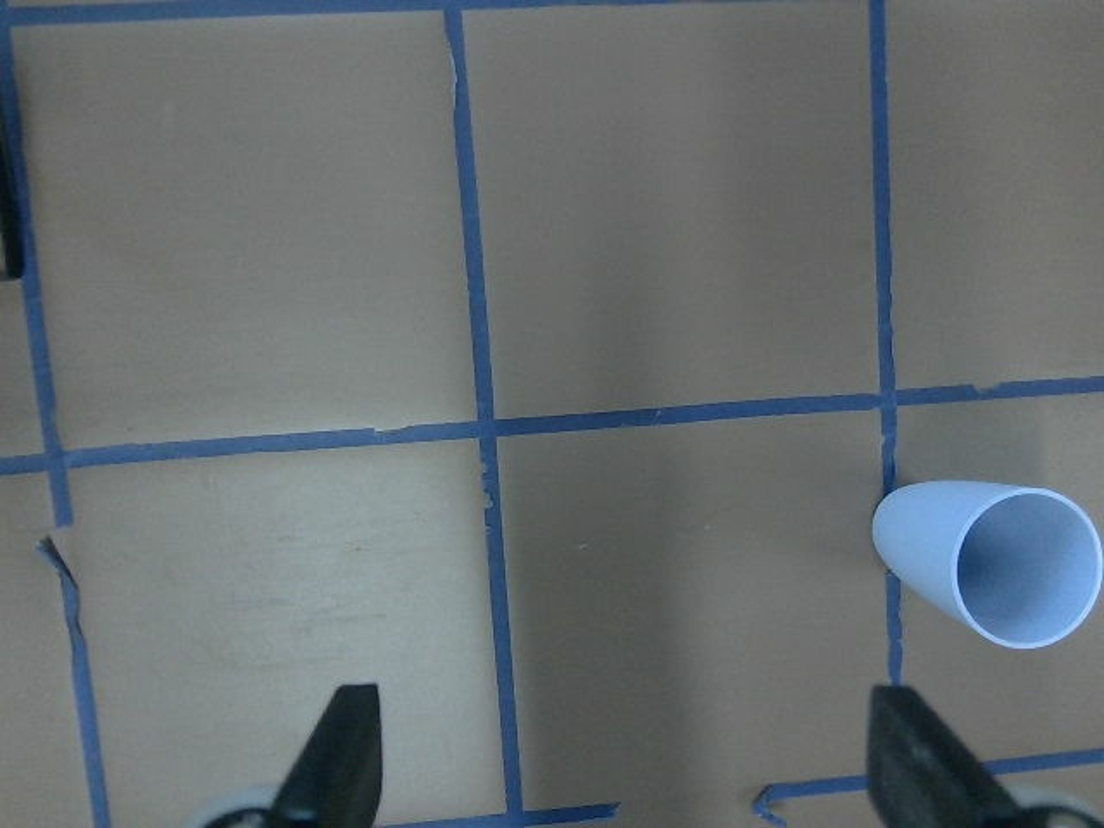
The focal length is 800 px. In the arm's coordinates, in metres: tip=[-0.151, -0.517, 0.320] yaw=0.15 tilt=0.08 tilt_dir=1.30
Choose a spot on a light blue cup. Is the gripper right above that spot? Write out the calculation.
Light blue cup: at (1003, 556)
Going straight down, the gripper lands at: (564, 493)
Offset right in the image ≈ 0.246 m
Offset up in the image ≈ -0.036 m
Image right, in the arm's axes = (cos(yaw), sin(yaw)) = (cos(0.15), sin(0.15)) = (0.989, 0.149)
Image up, in the arm's axes = (-sin(yaw), cos(yaw)) = (-0.149, 0.989)
Move = offset right * image right + offset up * image up = 0.246 * (0.989, 0.149) + (-0.036) * (-0.149, 0.989) = (0.249, 0.001) m
Goal = tip + move = (-0.151, -0.517) + (0.249, 0.001) = (0.098, -0.516) m
Length of the move = sqrt(0.249^2 + 0.001^2) = 0.249 m
Lined up (within 0.02 m)? 0.249 >= 0.02, so no
